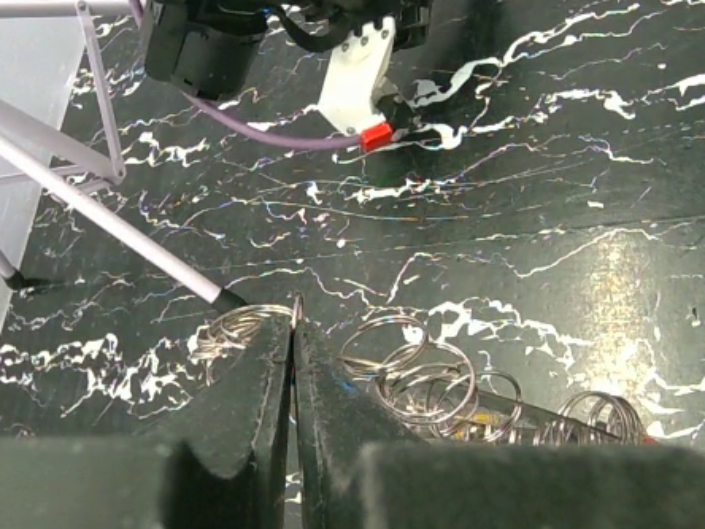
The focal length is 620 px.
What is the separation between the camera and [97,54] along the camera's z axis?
0.522m

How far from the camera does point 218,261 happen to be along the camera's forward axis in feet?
1.646

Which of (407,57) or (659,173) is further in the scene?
(407,57)

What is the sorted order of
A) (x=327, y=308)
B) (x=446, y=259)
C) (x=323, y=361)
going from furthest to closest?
1. (x=327, y=308)
2. (x=446, y=259)
3. (x=323, y=361)

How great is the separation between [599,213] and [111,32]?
647 mm

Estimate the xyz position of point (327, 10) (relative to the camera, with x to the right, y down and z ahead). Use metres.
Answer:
(-0.015, -0.155, 0.376)

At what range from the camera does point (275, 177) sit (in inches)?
19.56

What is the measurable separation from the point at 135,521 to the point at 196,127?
1.909 ft

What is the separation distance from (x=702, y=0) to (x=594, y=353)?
0.207 metres

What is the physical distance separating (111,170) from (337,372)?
1.654 ft

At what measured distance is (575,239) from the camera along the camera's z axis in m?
0.351

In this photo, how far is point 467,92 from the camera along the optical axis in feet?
1.388

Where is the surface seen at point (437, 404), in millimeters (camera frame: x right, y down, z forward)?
(47, 79, 358)

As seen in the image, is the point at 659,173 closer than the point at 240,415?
No

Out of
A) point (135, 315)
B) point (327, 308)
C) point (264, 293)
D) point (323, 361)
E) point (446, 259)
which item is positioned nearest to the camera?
point (323, 361)

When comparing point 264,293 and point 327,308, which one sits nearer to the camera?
point 327,308

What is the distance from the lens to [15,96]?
0.706 meters

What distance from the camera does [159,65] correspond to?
1.227ft

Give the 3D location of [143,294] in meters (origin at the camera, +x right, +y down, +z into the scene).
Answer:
(-0.185, 0.027, 0.539)

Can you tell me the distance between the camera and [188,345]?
1.601 ft

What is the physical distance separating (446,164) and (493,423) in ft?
0.550

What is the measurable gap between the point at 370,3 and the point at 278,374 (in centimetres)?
33.0

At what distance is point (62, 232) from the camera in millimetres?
654
